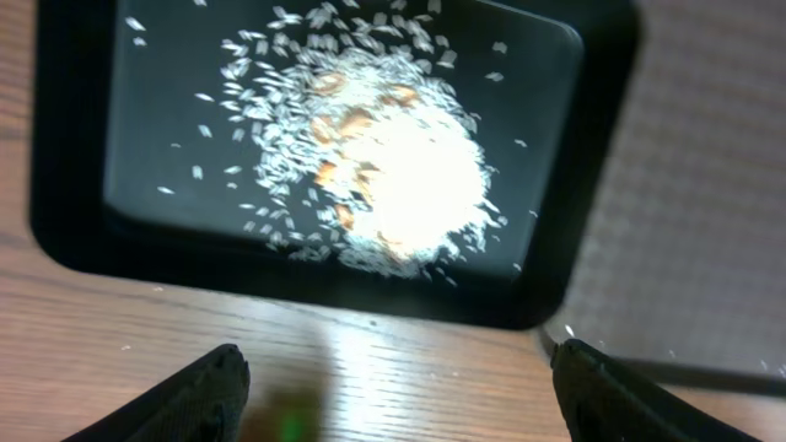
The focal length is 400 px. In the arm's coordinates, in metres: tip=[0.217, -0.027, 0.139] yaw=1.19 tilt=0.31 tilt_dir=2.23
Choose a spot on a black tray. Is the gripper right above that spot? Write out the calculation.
Black tray: pixel (74, 147)
Where the gripper would land: (355, 232)
Gap right in the picture ≈ -0.136 m
Gap up in the picture ≈ 0.049 m
Picture right, in the arm's axes = (cos(yaw), sin(yaw)) = (cos(1.19), sin(1.19)) = (0.372, 0.928)
Picture up, in the arm's axes = (-sin(yaw), cos(yaw)) = (-0.928, 0.372)
Move = gap right · picture right + gap up · picture up = -0.136 · (0.372, 0.928) + 0.049 · (-0.928, 0.372) = (-0.096, -0.108) m
New position = tip + move = (0.217, -0.027) + (-0.096, -0.108) = (0.121, -0.135) m
Length of the move = √((-0.096)² + (-0.108)²) = 0.144 m
Lined up (within 0.02 m)? 0.144 ≥ 0.02, so no
